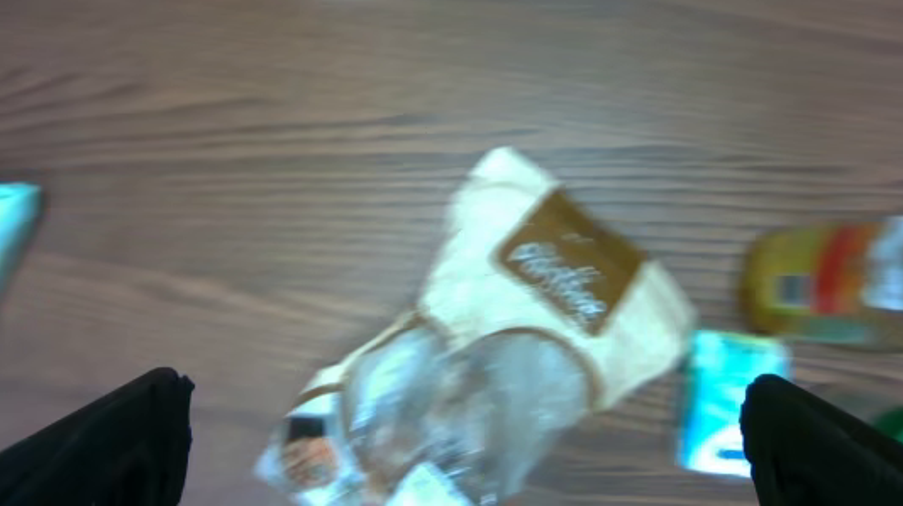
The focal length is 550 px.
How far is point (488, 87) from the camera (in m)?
0.353
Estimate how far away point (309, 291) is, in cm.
33.5
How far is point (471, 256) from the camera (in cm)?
30.2
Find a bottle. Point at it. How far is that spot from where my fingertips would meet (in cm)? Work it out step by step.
Where the fingertips would meet: at (478, 400), depth ≈ 9.5 cm
Bottle: at (893, 283), depth ≈ 20.6 cm
Ahead = object depth - fingertip depth = 20.6 - 9.5 = 11.1 cm
Right of the fingertips ≈ 15.7 cm
Down from the fingertips ≈ -0.3 cm
Distance = sqrt(ahead^2 + right^2 + down^2) = sqrt(11.1^2 + 15.7^2 + (-0.3)^2) = 19.2 cm
